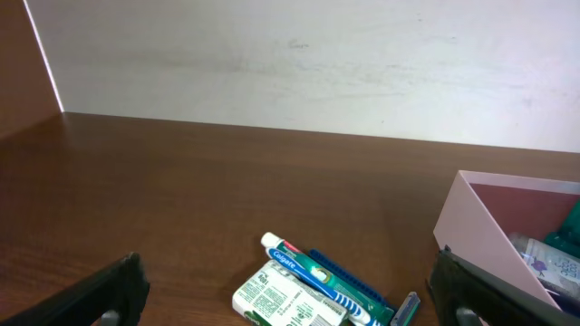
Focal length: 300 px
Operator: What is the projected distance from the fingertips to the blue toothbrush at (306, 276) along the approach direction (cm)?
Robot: 13.1cm
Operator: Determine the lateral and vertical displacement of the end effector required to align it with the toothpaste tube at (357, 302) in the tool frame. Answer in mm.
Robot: 60mm right, 156mm down
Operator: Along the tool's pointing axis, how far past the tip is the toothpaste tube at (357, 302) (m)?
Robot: 0.112m
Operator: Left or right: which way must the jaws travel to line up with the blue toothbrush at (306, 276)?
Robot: right
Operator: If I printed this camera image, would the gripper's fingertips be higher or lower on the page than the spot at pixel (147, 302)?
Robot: higher
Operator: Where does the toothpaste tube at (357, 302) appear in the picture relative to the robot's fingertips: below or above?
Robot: below
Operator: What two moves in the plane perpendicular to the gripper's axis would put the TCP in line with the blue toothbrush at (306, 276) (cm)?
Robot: 1.5cm right, 14.5cm down
